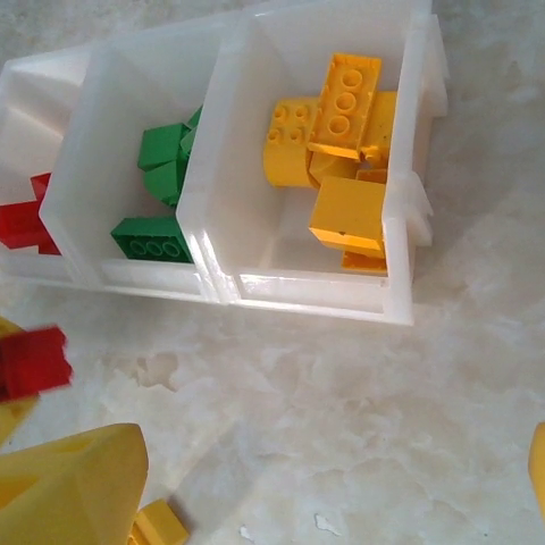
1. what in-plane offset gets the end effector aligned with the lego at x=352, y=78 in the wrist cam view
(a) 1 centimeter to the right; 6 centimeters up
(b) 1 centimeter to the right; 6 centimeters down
(a) 1 centimeter to the right; 6 centimeters up
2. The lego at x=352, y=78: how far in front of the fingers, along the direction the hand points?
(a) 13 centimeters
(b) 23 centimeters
(b) 23 centimeters
